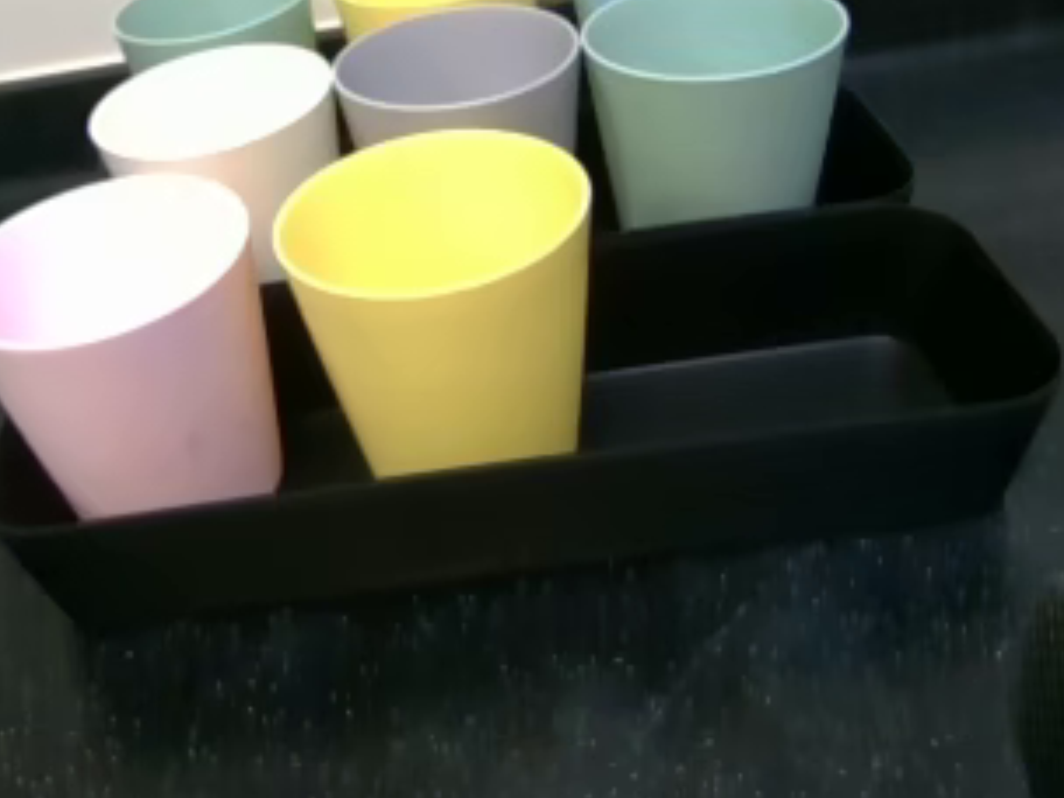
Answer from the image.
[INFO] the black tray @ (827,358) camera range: 33.4 centimeters.
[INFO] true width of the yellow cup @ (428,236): 6.7 centimeters.
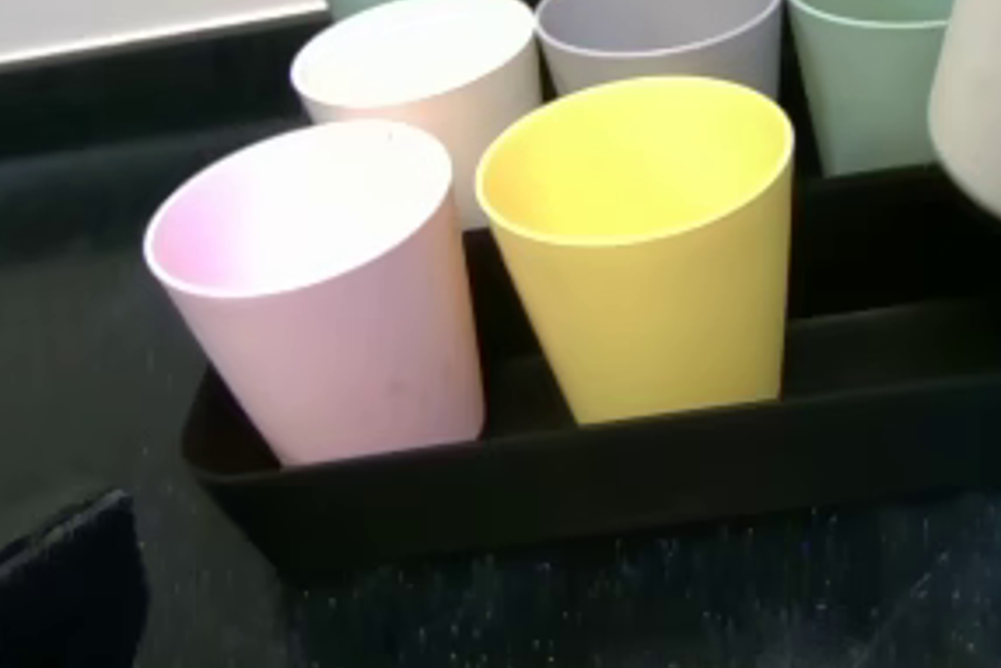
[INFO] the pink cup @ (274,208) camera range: 31.6 centimeters.
